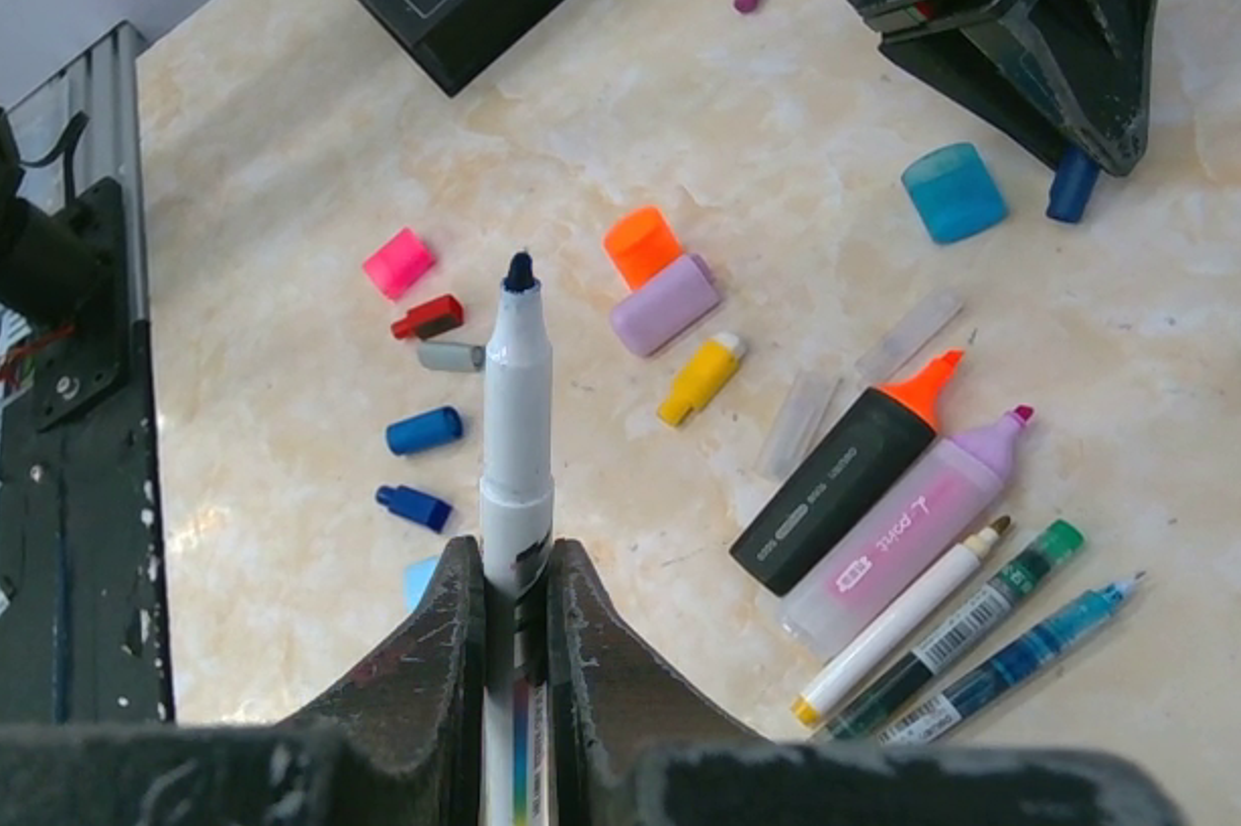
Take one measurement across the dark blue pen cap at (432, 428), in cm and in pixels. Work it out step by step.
Real size ≈ 3.4 cm
Opposite edges: (387, 444), (460, 419)
Apparent size = √((460 − 387)² + (444 − 419)²) = 77 px
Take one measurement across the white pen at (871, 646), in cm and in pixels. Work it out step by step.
Real size ≈ 8.7 cm
Opposite edges: (799, 718), (1004, 517)
Apparent size = √((1004 − 799)² + (718 − 517)²) = 287 px
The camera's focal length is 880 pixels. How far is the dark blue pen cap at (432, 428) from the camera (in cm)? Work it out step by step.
Distance from the camera = focal length × real size ÷ apparent size = 880 × 3.4 ÷ 77 = 38.9 cm
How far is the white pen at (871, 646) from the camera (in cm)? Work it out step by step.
Distance from the camera = focal length × real size ÷ apparent size = 880 × 8.7 ÷ 287 = 26.7 cm
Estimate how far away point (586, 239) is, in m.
0.396
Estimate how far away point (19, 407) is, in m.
0.541
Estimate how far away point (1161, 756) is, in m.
0.228
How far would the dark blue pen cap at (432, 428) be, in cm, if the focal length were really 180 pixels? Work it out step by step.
Distance from the camera = focal length × real size ÷ apparent size = 180 × 3.4 ÷ 77 = 7.9 cm
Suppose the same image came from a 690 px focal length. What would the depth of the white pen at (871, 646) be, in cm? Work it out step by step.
Distance from the camera = focal length × real size ÷ apparent size = 690 × 8.7 ÷ 287 = 20.9 cm
